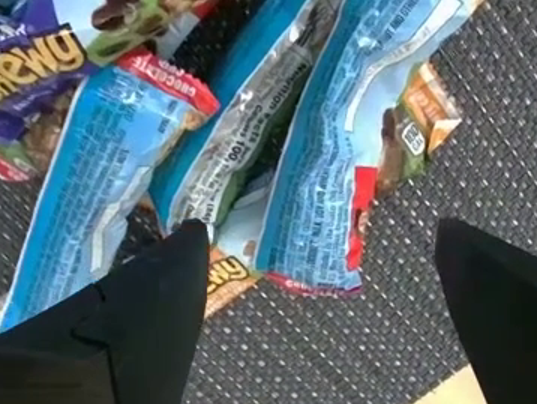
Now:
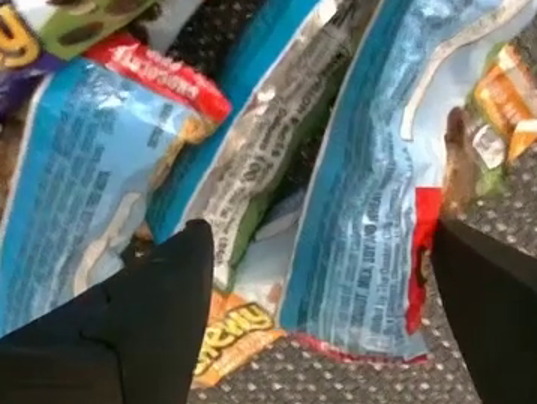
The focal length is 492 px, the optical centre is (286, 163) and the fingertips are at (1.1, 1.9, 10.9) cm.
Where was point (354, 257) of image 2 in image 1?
[308, 214]
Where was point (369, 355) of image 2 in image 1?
[320, 287]
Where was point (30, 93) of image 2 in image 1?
[71, 90]
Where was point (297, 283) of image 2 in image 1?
[268, 236]
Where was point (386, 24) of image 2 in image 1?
[333, 49]
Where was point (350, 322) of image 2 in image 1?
[306, 261]
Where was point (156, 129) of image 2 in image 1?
[165, 119]
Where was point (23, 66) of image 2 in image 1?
[71, 71]
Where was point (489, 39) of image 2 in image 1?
[408, 61]
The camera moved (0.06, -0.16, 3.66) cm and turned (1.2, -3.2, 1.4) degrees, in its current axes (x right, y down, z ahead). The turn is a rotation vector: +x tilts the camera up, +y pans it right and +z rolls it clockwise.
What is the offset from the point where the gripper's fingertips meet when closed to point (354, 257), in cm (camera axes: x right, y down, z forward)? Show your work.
In image 1: (308, 214)
Lens distortion: small
With the camera's turn undone = (308, 214) rotated by (-1.2, 3.2, -1.4) degrees = (337, 224)
Disparity in y = 224 - 257 = -33 px
Pixels from centre = 224 - 163 = 61 px
Depth = (focal length * move down - pixels from centre * move ahead) / disparity = (492 * (-0.16) - 61 * 3.66) / (-33) = (-78.72 - 223.26) / (-33) = -301.98 / (-33) = 9.2 cm
Right of the camera = (x - centre x) * depth / focal length = (354 - 286) * 9.2 / 492 = 1.3 cm
Down from the camera = (y - centre y) * depth / focal length = (257 - 163) * 9.2 / 492 = 1.8 cm
Offset = (right, down, depth) - fingertips = (1.3, 1.8, 9.2) - (1.1, 1.9, 10.9) = (0.2, -0.1, -1.7) cm
Is that point where the fingertips would close? yes
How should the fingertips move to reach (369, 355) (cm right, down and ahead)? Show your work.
In image 1: (320, 287)
Lens distortion: small
With the camera's turn undone = (320, 287) rotated by (-1.2, 3.2, -1.4) degrees = (351, 298)
Disparity in y = 298 - 355 = -57 px
Pixels from centre = 298 - 163 = 135 px
Depth = (focal length * move down - pixels from centre * move ahead) / disparity = (492 * (-0.16) - 135 * 3.66) / (-57) = (-78.72 - 494.1) / (-57) = -572.82 / (-57) = 10.0 cm
Right of the camera = (x - centre x) * depth / focal length = (369 - 286) * 10.0 / 492 = 1.7 cm
Down from the camera = (y - centre y) * depth / focal length = (355 - 163) * 10.0 / 492 = 3.9 cm
Offset = (right, down, depth) - fingertips = (1.7, 3.9, 10.0) - (1.1, 1.9, 10.9) = (0.6, 2.0, -0.9) cm
Is that point where the fingertips would close? maybe
